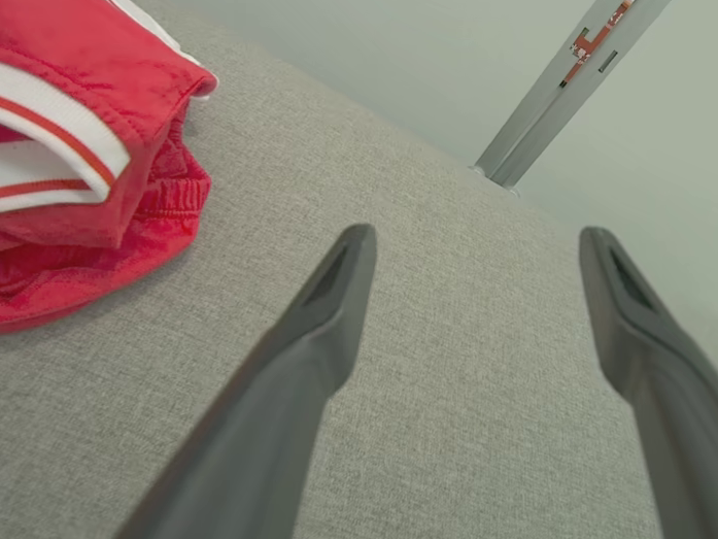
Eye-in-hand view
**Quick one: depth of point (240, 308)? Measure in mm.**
approx. 251 mm

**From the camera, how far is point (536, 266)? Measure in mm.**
approx. 390 mm

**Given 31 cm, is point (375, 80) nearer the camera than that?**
no

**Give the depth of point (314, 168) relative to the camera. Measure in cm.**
approx. 34.6 cm

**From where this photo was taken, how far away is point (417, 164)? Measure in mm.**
approx. 425 mm

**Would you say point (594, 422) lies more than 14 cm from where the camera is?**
yes

